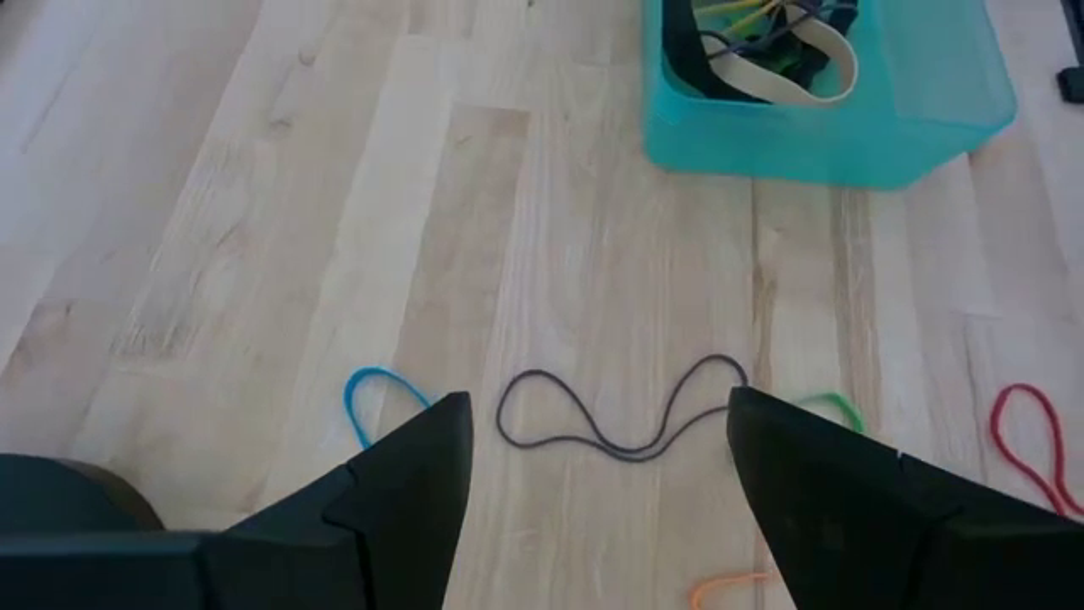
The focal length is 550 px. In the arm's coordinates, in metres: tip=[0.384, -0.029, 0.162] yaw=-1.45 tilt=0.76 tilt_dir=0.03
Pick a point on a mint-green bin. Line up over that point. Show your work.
Mint-green bin: pixel (932, 102)
Spot straight below the gripper: (538, 486)
Error right in the picture: about 0.230 m
Error up in the picture: about 0.216 m
Picture right, in the arm's axes = (cos(yaw), sin(yaw)) = (cos(-1.45), sin(-1.45)) = (0.121, -0.993)
Picture up, in the arm's axes = (-sin(yaw), cos(yaw)) = (0.993, 0.121)
Move = error right * picture right + error up * picture up = 0.230 * (0.121, -0.993) + 0.216 * (0.993, 0.121) = (0.242, -0.202) m
Target = tip + move = (0.384, -0.029) + (0.242, -0.202) = (0.626, -0.231) m
Distance to move = sqrt(0.242^2 + (-0.202)^2) = 0.315 m
Lined up before the move (within 0.02 m)? 0.315 >= 0.02, so no
